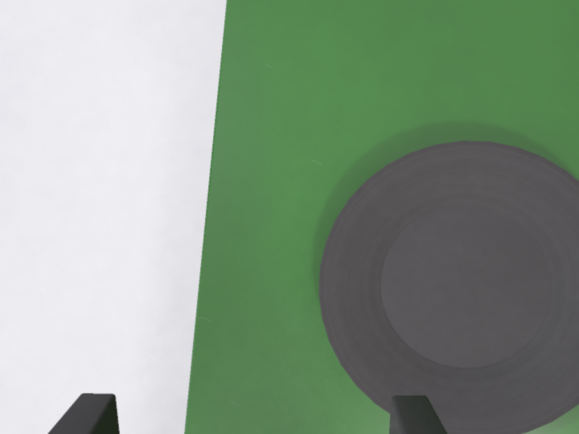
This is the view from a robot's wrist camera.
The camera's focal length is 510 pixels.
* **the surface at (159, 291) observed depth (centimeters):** 118.3
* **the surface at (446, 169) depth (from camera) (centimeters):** 33.0
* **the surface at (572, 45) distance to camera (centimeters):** 33.1
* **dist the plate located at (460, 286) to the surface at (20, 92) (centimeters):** 122.6
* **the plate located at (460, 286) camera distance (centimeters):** 33.9
